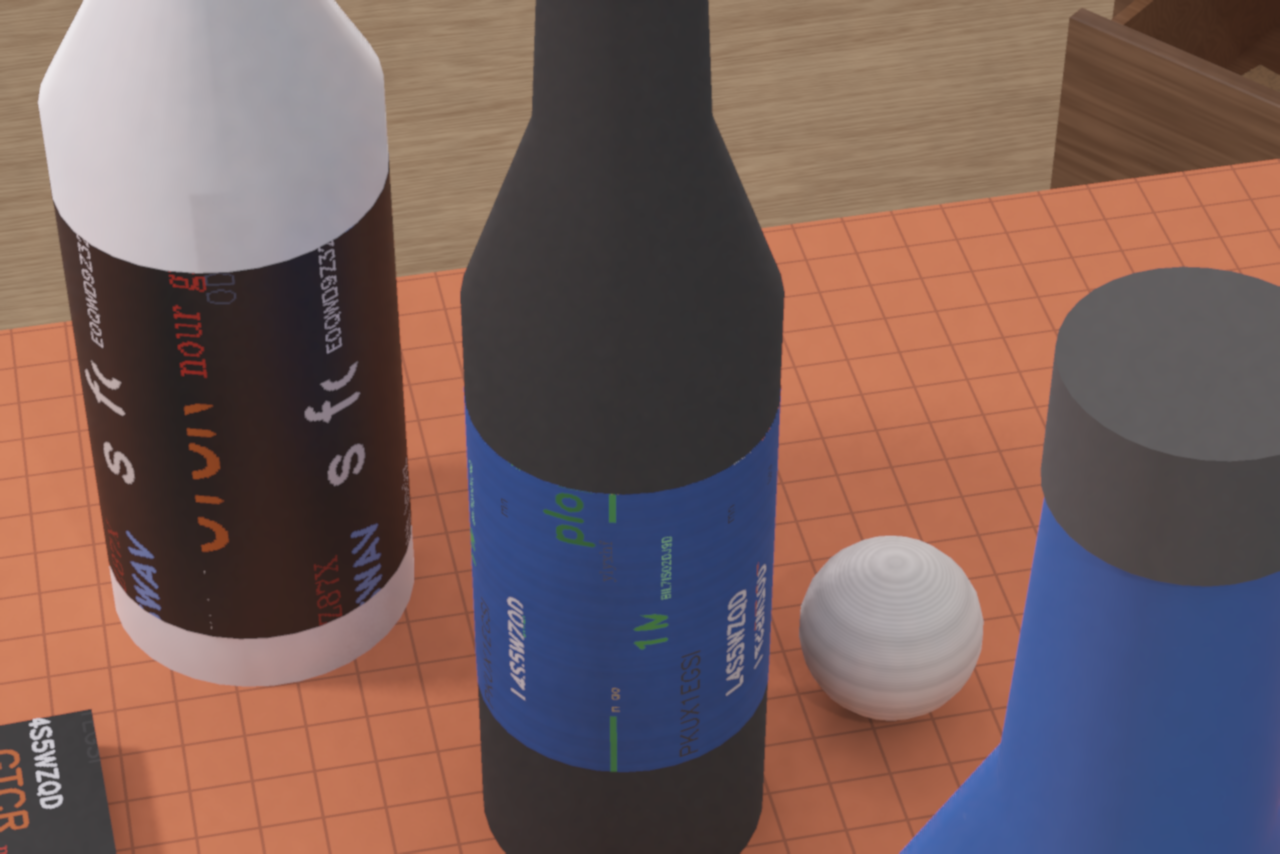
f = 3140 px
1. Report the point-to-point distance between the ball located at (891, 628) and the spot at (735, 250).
About 5.2in
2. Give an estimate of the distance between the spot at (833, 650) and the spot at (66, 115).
About 7.7in
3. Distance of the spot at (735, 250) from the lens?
About 22.0in
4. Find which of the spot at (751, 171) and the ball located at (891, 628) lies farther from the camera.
The spot at (751, 171)
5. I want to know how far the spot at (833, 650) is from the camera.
About 26.2in
